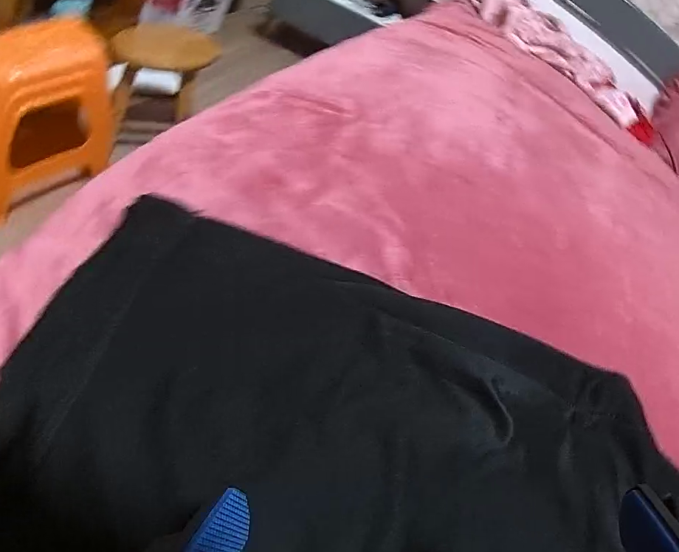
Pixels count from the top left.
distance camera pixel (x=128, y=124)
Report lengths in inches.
33.3 inches
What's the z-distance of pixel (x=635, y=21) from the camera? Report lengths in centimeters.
117.5 centimeters
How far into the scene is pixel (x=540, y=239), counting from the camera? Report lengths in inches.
13.8 inches
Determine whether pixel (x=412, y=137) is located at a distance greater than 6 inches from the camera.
yes
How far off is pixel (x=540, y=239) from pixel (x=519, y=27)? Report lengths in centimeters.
109.2 centimeters
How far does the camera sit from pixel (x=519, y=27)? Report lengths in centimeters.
111.8 centimeters
